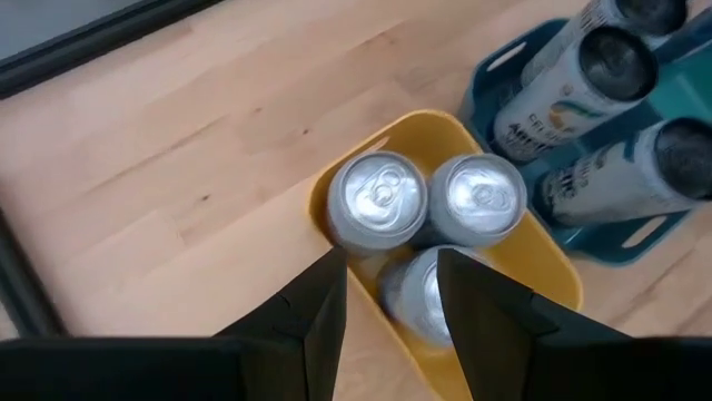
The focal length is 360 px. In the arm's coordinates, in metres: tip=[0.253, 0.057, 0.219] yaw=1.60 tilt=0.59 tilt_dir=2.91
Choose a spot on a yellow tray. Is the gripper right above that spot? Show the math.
Yellow tray: pixel (534, 262)
Going straight down, the gripper lands at: (329, 278)
Error right in the picture ≈ 0.168 m
Error up in the picture ≈ 0.012 m
Picture right, in the arm's axes = (cos(yaw), sin(yaw)) = (cos(1.60), sin(1.60)) = (-0.029, 1.000)
Picture up, in the arm's axes = (-sin(yaw), cos(yaw)) = (-1.000, -0.029)
Move = error right * picture right + error up * picture up = 0.168 * (-0.029, 1.000) + 0.012 * (-1.000, -0.029) = (-0.017, 0.168) m
New position = tip + move = (0.253, 0.057) + (-0.017, 0.168) = (0.236, 0.225) m
Distance to move = sqrt((-0.017)^2 + 0.168^2) = 0.169 m
Lined up (within 0.02 m)? 0.169 >= 0.02, so no
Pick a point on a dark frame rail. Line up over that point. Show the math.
Dark frame rail: pixel (100, 40)
Going straight down, the gripper lands at: (329, 278)
Error right in the picture ≈ -0.215 m
Error up in the picture ≈ 0.215 m
Picture right, in the arm's axes = (cos(yaw), sin(yaw)) = (cos(1.60), sin(1.60)) = (-0.029, 1.000)
Picture up, in the arm's axes = (-sin(yaw), cos(yaw)) = (-1.000, -0.029)
Move = error right * picture right + error up * picture up = -0.215 * (-0.029, 1.000) + 0.215 * (-1.000, -0.029) = (-0.209, -0.221) m
New position = tip + move = (0.253, 0.057) + (-0.209, -0.221) = (0.044, -0.164) m
Distance to move = sqrt((-0.209)^2 + (-0.221)^2) = 0.304 m
Lined up already (within 0.02 m)? 0.304 >= 0.02, so no
